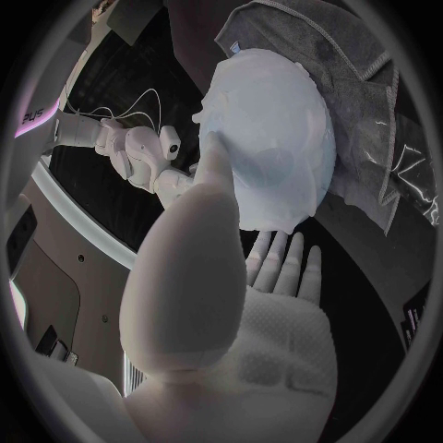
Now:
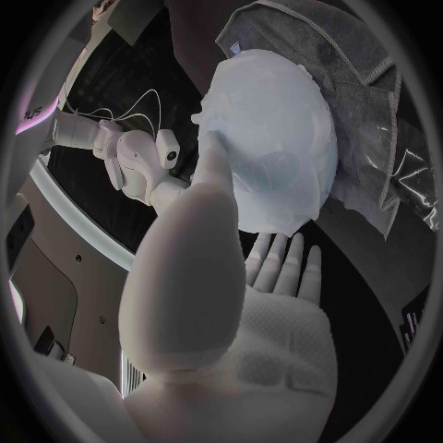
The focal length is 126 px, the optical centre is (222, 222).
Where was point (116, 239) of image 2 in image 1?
[119, 238]
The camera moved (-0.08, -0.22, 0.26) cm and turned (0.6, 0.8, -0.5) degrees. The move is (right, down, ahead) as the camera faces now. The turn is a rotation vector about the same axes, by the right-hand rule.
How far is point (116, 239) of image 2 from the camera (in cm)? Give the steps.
Same point in image 1: (119, 238)
Lens distortion: too large to triangulate
Estimated depth ~ 131.9 cm
